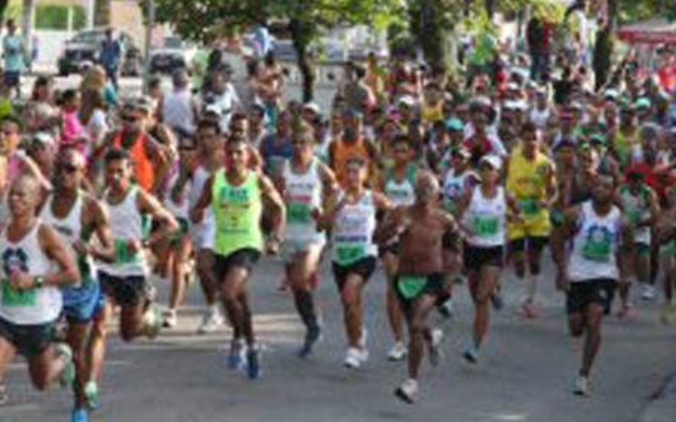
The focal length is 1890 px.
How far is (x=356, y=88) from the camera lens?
25443 mm

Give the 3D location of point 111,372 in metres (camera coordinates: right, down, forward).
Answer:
(-1.61, 1.15, 13.49)

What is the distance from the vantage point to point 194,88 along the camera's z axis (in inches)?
1448

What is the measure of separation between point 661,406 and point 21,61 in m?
26.0

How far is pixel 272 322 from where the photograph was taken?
16287mm

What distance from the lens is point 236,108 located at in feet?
76.7

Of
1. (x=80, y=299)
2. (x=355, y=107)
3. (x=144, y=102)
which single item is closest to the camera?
(x=80, y=299)

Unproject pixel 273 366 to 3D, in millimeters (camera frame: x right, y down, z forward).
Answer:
(-479, 1157, 14087)

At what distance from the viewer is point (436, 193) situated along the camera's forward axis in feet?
44.6

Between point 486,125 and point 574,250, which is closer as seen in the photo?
point 574,250

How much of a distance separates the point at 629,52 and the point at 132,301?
156ft

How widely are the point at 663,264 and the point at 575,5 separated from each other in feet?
76.8

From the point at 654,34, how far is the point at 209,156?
131 ft

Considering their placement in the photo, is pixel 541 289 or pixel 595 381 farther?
pixel 541 289

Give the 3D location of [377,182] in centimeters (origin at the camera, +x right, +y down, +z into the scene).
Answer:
(37, -26, 1775)

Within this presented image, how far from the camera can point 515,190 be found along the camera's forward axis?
695 inches

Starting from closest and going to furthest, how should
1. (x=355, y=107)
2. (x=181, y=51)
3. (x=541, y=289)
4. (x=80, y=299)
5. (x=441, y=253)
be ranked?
(x=80, y=299)
(x=441, y=253)
(x=541, y=289)
(x=355, y=107)
(x=181, y=51)

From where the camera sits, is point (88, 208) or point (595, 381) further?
point (595, 381)

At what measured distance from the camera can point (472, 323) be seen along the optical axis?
17.0 meters

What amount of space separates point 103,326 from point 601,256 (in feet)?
14.0

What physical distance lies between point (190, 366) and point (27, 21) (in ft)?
155

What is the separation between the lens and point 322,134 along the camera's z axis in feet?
65.8

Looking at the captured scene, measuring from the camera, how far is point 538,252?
705 inches
